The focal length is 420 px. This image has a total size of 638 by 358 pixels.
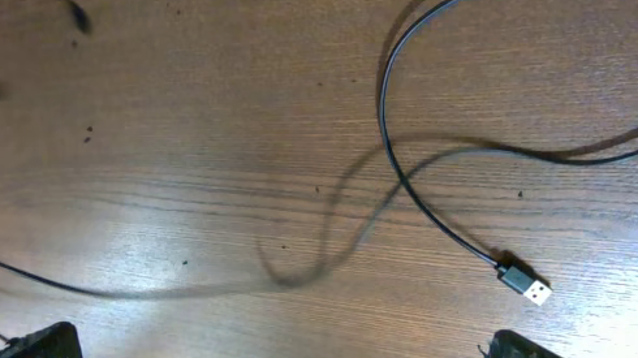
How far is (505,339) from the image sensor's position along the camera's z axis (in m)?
0.09

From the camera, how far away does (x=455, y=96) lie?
0.821 feet

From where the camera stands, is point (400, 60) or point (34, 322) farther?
point (34, 322)

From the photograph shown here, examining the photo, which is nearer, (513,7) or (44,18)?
(513,7)

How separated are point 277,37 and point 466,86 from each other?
0.391ft

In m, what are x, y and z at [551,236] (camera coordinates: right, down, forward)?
(0.135, 0.034, 0.255)

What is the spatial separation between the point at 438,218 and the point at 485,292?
0.06 metres

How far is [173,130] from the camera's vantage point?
1.046ft

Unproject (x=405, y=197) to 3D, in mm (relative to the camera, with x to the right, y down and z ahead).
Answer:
(55, 12, 276)

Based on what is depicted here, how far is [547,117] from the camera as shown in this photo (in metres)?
0.24

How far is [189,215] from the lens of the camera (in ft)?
1.11

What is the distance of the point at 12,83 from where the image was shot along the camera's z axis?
14.21 inches

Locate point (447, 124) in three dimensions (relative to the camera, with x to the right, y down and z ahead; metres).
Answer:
(0.075, -0.032, 0.256)

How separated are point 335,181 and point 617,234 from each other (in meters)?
0.16

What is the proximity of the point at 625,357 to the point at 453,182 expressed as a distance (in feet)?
0.48

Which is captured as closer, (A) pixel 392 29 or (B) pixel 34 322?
(A) pixel 392 29

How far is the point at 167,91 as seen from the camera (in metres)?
0.31

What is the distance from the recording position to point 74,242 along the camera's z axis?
0.40m

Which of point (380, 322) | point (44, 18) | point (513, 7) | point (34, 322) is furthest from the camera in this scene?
point (34, 322)

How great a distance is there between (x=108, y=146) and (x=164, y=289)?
5.37 inches

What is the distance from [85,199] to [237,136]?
0.584 feet

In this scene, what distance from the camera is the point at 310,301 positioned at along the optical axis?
0.32 meters

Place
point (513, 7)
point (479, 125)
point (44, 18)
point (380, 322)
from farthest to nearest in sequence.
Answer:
1. point (44, 18)
2. point (380, 322)
3. point (479, 125)
4. point (513, 7)
